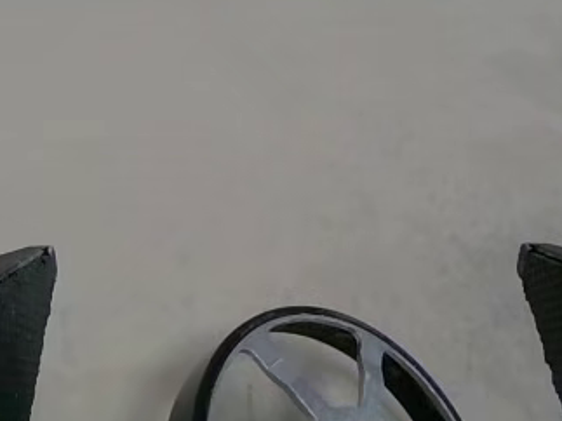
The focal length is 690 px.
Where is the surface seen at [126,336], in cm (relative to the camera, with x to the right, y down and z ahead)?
(-3.6, 3.0, 15.7)

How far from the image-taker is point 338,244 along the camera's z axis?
0.206m

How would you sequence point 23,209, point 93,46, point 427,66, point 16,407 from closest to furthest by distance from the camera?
point 16,407
point 23,209
point 93,46
point 427,66

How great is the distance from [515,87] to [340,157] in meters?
0.138

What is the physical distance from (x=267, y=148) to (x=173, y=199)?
0.149ft

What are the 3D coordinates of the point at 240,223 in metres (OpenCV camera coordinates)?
(-0.012, 0.004, 0.198)

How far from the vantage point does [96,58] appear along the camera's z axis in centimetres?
23.5

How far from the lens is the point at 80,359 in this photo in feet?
0.490

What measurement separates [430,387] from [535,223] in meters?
0.117

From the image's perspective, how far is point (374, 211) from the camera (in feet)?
0.732

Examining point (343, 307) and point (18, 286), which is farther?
point (343, 307)

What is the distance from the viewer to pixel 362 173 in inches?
9.31

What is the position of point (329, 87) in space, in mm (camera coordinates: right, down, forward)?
(19, -49, 278)

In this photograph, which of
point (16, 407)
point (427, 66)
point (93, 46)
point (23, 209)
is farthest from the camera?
point (427, 66)

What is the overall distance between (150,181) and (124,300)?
43mm

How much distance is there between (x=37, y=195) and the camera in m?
0.177

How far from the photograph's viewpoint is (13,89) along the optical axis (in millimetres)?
206

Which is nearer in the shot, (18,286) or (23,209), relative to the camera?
(18,286)

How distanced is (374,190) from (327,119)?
0.041 m

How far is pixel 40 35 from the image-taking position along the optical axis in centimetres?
23.2

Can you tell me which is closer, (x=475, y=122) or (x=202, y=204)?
(x=202, y=204)

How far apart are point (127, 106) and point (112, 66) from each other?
2.5 cm

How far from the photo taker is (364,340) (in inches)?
5.89
